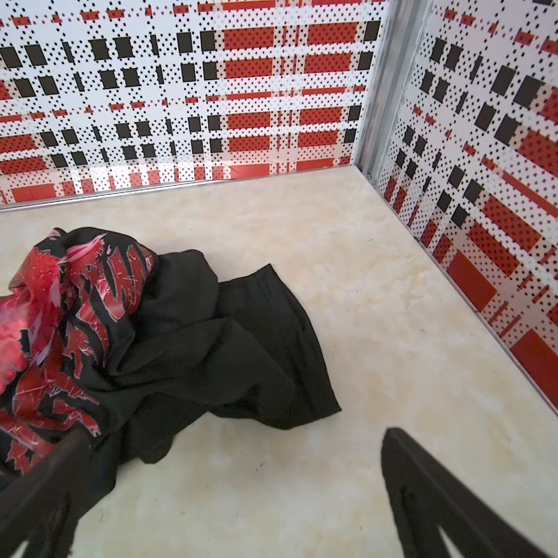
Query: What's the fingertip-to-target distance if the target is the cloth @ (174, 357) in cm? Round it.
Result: 13
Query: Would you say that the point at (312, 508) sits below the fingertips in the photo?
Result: yes
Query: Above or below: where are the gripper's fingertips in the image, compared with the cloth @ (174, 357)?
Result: below
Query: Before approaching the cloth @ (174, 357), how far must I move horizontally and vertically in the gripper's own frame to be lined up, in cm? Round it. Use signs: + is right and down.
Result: -4, 6
